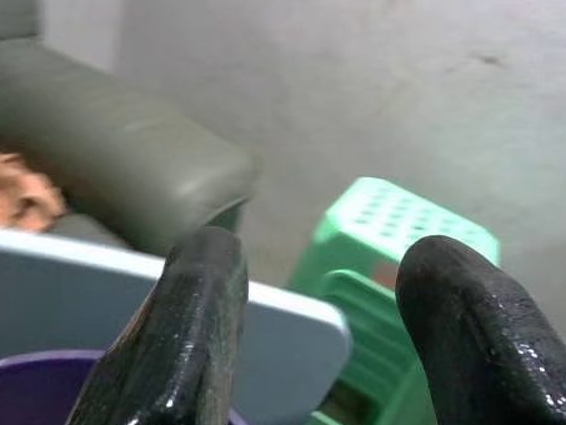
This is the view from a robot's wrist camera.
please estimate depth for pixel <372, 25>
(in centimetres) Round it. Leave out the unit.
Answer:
100
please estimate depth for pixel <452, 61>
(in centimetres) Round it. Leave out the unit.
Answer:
92
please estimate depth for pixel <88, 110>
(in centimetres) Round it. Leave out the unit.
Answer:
85
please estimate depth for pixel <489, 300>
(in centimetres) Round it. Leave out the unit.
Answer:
7
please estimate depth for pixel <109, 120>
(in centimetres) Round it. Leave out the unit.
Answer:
84
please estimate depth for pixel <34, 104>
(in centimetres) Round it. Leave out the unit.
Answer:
86
